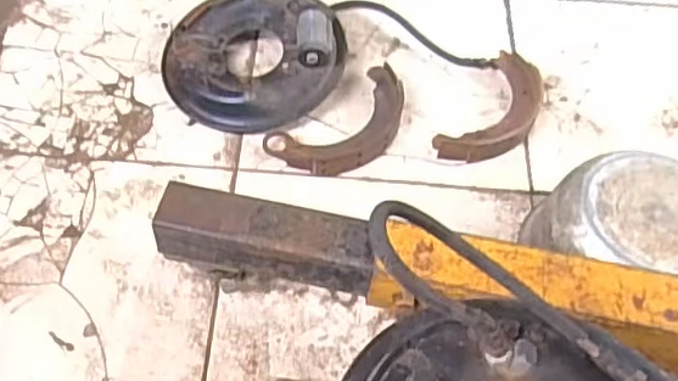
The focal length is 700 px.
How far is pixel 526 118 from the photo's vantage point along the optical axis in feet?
3.351

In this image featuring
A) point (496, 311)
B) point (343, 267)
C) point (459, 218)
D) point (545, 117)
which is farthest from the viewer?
point (545, 117)

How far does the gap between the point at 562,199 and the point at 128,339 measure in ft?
1.754

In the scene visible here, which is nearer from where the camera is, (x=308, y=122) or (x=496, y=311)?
(x=496, y=311)

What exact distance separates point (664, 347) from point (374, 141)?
0.436 m

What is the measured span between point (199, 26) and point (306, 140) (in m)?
0.254

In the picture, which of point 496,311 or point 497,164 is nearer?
point 496,311

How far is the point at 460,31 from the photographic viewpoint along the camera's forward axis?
3.764 ft

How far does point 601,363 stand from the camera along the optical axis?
51.8cm

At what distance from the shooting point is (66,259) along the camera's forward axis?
0.858 meters

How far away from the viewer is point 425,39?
1.129 metres

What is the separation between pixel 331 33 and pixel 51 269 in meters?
0.512

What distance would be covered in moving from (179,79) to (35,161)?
0.236 metres

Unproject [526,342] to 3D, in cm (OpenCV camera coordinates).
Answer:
(13.4, 11.1, 51.7)

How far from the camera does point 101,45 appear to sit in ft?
3.523

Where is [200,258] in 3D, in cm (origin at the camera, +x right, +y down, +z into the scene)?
(-15.3, 7.5, 75.2)

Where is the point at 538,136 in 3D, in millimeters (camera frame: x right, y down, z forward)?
(280, -74, 1035)

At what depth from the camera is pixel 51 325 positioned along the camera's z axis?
2.630ft

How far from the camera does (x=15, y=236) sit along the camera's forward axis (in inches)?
34.35

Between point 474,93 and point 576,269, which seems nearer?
point 576,269

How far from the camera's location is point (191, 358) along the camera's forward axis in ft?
2.607

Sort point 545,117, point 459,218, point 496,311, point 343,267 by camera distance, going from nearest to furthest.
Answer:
point 496,311 < point 343,267 < point 459,218 < point 545,117

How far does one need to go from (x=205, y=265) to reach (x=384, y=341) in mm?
317
